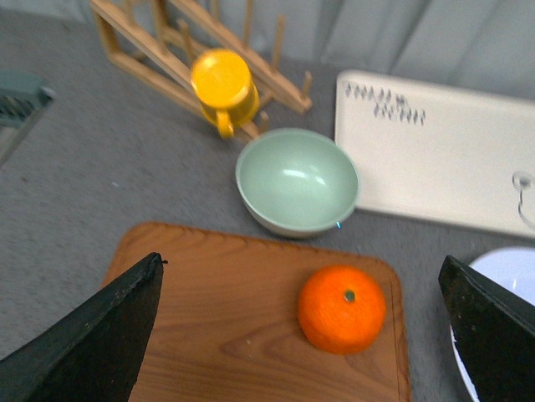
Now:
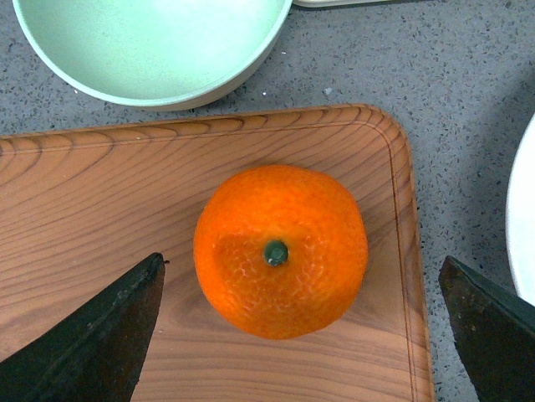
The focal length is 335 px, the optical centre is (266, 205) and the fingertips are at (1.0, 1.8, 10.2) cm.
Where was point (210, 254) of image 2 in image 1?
[316, 293]
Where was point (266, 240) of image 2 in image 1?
[345, 289]
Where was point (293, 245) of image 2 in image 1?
[357, 294]
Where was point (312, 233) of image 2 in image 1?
[365, 291]
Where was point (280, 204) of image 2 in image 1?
[352, 276]
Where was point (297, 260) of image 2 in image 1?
[358, 300]
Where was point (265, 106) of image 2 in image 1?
[327, 247]
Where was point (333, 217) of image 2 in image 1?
[374, 288]
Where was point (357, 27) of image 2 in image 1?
[375, 222]
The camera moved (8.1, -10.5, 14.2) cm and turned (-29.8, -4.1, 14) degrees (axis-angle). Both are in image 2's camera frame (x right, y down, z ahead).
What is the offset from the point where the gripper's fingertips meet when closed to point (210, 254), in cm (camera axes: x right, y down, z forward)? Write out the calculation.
In image 1: (316, 293)
Lens distortion: small
Corrected for the turn = (316, 293) rotated by (29.8, 4.1, -14) degrees = (340, 98)
Parallax in y = 98 - 254 = -156 px
Pixels from centre = 98 - 205 = -107 px
Depth = (focal length × move down - pixels from centre × move ahead) / parallax = (335 × (-10.5) - (-107) × 14.2) / (-156) = (-3517.5 - (-1519.4)) / (-156) = -1998.1 / (-156) = 12.8 cm
Right of the camera = (x - centre x) × depth / focal length = (210 - 266) × 12.8 / 335 = -2.1 cm
Down from the camera = (y - centre y) × depth / focal length = (254 - 205) × 12.8 / 335 = 1.9 cm
From the fingertips = (right, down, depth) - fingertips = (-2.1, 1.9, 12.8) - (1.0, 1.8, 10.2) = (-3.1, 0.1, 2.6) cm
Between the fingers? no
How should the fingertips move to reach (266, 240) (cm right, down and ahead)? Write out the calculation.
In image 1: (345, 289)
Lens distortion: small
Corrected for the turn = (345, 289) rotated by (29.8, 4.1, -14) degrees = (370, 86)
Parallax in y = 86 - 240 = -154 px
Pixels from centre = 86 - 205 = -119 px
Depth = (focal length × move down - pixels from centre × move ahead) / parallax = (335 × (-10.5) - (-119) × 14.2) / (-154) = (-3517.5 - (-1689.8)) / (-154) = -1827.7 / (-154) = 11.9 cm
Right of the camera = (x - centre x) × depth / focal length = (266 - 266) × 11.9 / 335 = 0.0 cm
Down from the camera = (y - centre y) × depth / focal length = (240 - 205) × 11.9 / 335 = 1.2 cm
From the fingertips = (right, down, depth) - fingertips = (0.0, 1.2, 11.9) - (1.0, 1.8, 10.2) = (-1.0, -0.6, 1.7) cm
Between the fingers? no
